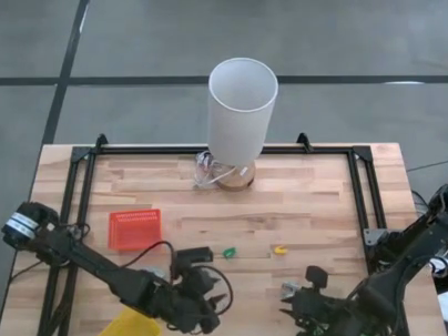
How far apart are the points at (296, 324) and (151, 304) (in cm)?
31.8
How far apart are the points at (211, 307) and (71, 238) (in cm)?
33.8
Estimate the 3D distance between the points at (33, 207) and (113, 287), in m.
0.221
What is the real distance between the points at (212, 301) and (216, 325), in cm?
5.9
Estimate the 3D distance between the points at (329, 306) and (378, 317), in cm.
10.3
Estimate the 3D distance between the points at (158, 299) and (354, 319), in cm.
37.9
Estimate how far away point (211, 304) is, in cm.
80.1
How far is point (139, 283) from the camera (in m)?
0.712
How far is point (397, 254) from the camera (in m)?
0.875
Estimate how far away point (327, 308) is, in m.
0.733
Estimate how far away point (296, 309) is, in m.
0.726
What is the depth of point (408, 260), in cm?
64.4
